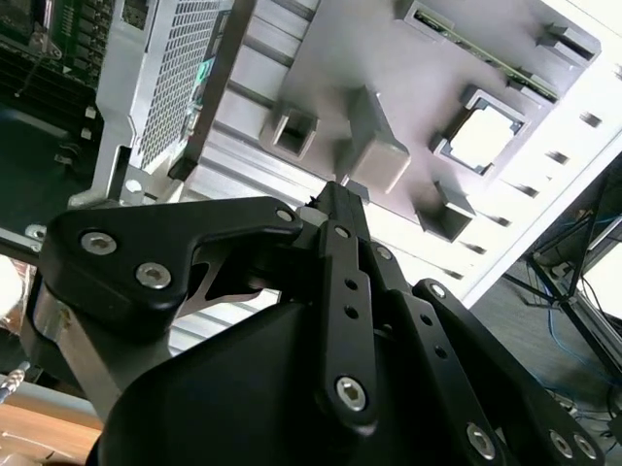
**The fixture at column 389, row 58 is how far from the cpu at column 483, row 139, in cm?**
approximately 10.7 cm

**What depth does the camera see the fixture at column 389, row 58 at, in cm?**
approximately 31.7 cm

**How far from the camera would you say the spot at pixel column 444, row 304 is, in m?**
approximately 0.111 m

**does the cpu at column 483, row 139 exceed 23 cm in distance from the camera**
yes

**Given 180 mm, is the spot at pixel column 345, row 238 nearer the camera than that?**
yes

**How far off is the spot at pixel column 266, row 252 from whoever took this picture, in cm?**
approximately 10.8 cm

